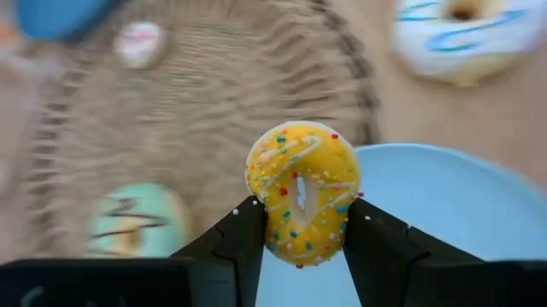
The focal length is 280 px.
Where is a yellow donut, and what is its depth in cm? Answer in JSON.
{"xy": [301, 150], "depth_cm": 8.8}
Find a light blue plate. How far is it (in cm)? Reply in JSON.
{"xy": [462, 199], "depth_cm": 14.5}
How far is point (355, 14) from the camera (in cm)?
21.0
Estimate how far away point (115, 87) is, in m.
0.273
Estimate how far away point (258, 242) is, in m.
0.084
